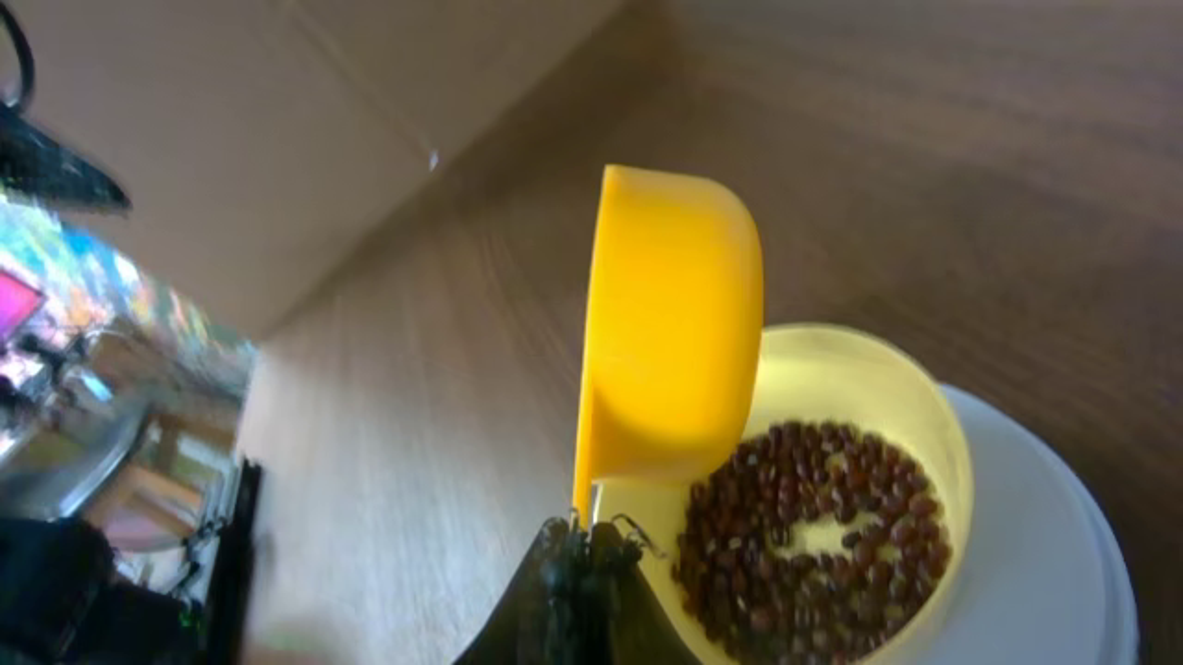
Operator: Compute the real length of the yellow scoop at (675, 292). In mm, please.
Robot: It measures roughly 54 millimetres.
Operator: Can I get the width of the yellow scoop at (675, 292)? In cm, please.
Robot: 2.8 centimetres, roughly.
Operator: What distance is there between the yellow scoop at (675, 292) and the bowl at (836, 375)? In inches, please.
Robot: I'd say 5.4 inches.
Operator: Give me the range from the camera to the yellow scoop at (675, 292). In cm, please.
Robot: It's roughly 9.6 centimetres from the lens.
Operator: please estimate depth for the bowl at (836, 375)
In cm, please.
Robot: It's about 21.0 centimetres away.
